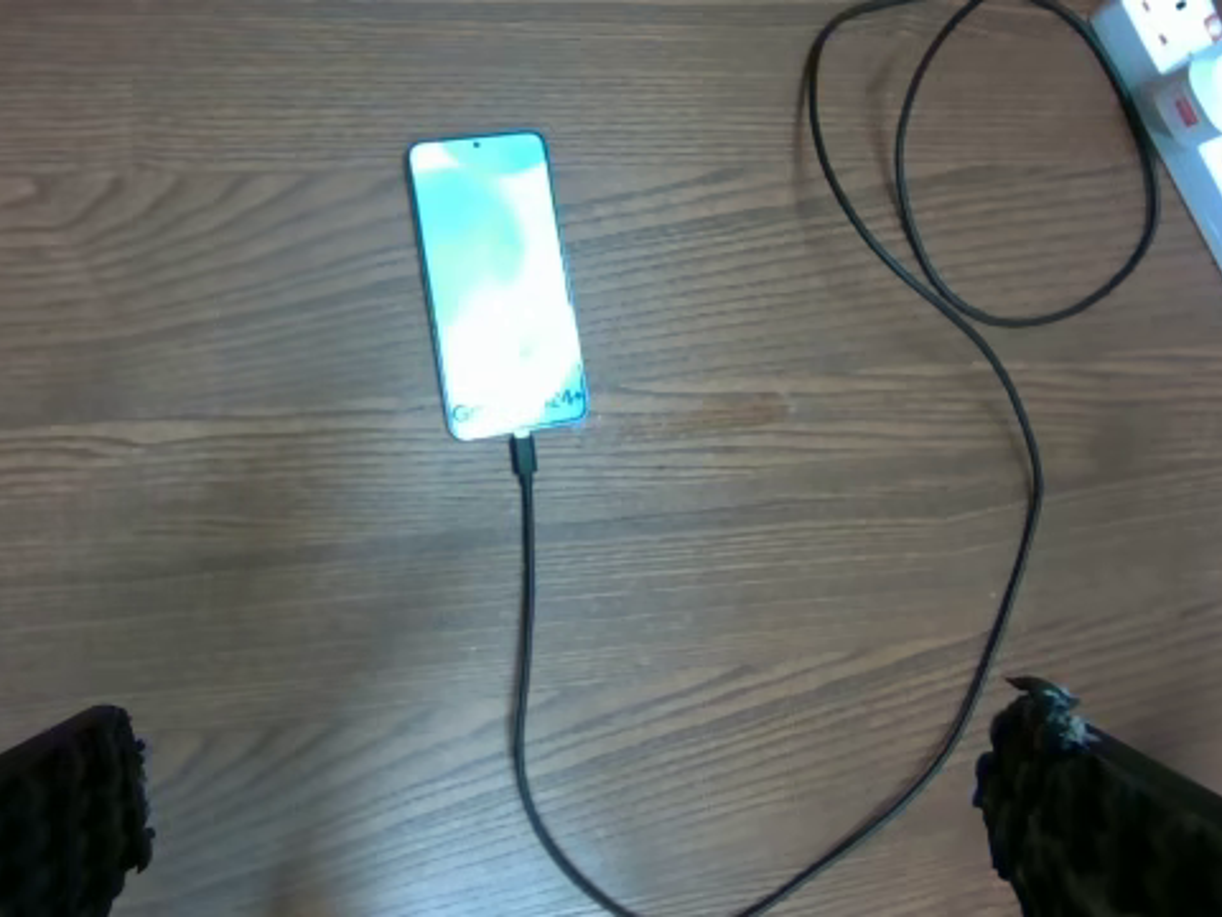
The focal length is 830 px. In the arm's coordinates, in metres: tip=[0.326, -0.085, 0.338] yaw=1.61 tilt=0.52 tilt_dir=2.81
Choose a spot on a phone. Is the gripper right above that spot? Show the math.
Phone: at (479, 177)
Going straight down, the gripper lands at: (400, 541)
Gap right in the picture ≈ 0.038 m
Gap up in the picture ≈ 0.193 m
Picture right, in the arm's axes = (cos(yaw), sin(yaw)) = (cos(1.61), sin(1.61)) = (-0.039, 0.999)
Picture up, in the arm's axes = (-sin(yaw), cos(yaw)) = (-0.999, -0.039)
Move = gap right * picture right + gap up * picture up = 0.038 * (-0.039, 0.999) + 0.193 * (-0.999, -0.039) = (-0.194, 0.030) m
Goal = tip + move = (0.326, -0.085) + (-0.194, 0.030) = (0.132, -0.055) m
Length of the move = sqrt((-0.194)^2 + 0.030^2) = 0.196 m
Lined up (within 0.02 m)? 0.196 >= 0.02, so no
